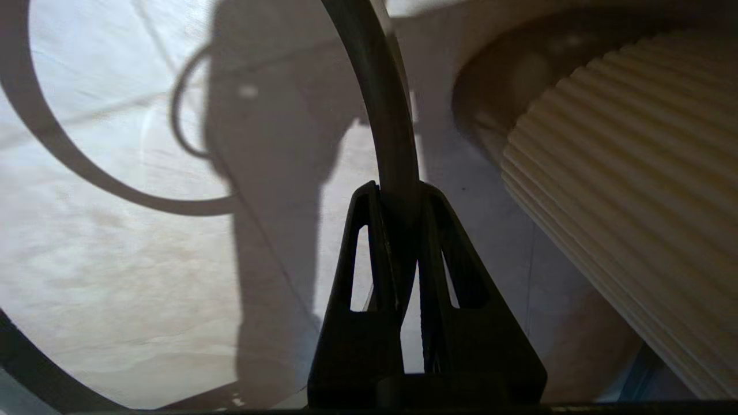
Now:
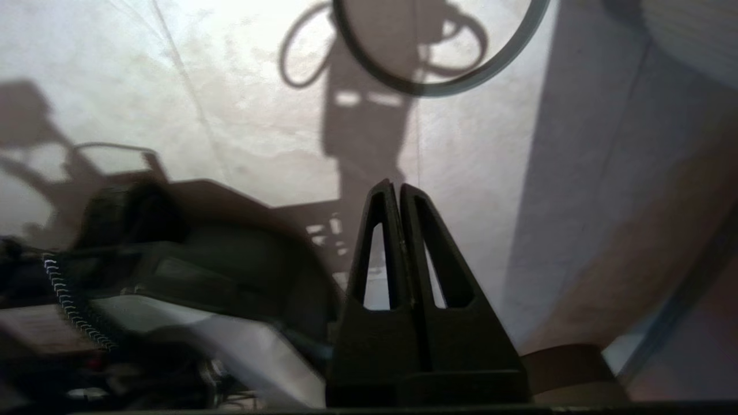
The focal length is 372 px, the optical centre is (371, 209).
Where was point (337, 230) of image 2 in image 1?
[245, 406]
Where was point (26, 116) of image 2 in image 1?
out of view
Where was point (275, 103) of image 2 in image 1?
[105, 322]
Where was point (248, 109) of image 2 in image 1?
[73, 336]
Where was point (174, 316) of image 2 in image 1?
out of view
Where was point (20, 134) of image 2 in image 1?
out of view
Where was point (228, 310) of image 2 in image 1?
out of view
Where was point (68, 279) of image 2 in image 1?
out of view
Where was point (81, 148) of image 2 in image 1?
out of view
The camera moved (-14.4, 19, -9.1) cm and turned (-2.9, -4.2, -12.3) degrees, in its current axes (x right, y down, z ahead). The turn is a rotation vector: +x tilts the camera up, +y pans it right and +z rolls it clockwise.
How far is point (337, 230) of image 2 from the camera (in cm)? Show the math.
In image 1: (245, 406)
Lens distortion: small
Corrected for the turn = (245, 406) rotated by (2.9, 4.2, 12.3) degrees = (242, 351)
Disparity in y = 351 - 230 = 121 px
Pixels from centre = 351 - 209 = 142 px
Depth = (focal length · move down - pixels from centre · move ahead) / disparity = (372 · 19 - 142 · (-9.1)) / 121 = (7068 - (-1292.2)) / 121 = 8360.2 / 121 = 69.1 cm
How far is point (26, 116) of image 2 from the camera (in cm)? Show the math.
In image 1: out of view, so can't triangulate
Depth ≈ 51.6 cm
